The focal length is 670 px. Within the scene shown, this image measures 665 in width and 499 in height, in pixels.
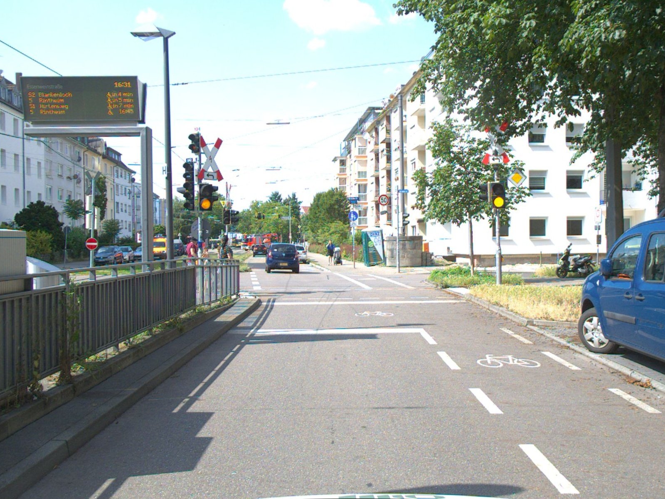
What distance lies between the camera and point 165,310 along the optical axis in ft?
32.1

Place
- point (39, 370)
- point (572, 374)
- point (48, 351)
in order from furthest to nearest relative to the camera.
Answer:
point (572, 374), point (48, 351), point (39, 370)

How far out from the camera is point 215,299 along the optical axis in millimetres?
13796

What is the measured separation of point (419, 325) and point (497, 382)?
489 cm

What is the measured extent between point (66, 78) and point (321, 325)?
5.67 metres

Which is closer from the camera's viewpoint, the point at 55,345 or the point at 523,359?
the point at 55,345

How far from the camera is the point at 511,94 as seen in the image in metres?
16.9

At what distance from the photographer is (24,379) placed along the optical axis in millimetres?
5351

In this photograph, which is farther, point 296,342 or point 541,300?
point 541,300

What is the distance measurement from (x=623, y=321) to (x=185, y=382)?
5285mm

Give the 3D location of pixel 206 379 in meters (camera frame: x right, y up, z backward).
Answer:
(-1.40, -1.37, -7.51)

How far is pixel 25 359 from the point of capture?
5338mm

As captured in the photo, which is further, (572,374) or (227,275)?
(227,275)

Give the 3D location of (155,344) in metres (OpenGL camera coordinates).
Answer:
(-2.25, -1.15, -8.63)

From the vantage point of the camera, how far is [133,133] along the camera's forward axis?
382 inches

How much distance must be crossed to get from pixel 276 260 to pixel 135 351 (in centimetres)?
2650

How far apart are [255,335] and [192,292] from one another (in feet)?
4.56

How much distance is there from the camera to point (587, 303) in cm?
951

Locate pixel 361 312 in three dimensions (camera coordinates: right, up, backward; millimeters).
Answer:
(635, -1281, -14435)

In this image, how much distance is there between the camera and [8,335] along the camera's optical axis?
5105mm

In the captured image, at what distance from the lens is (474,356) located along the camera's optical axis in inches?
351

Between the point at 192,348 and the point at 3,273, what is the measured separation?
13.2 feet

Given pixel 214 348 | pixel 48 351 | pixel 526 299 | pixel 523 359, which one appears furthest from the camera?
pixel 526 299
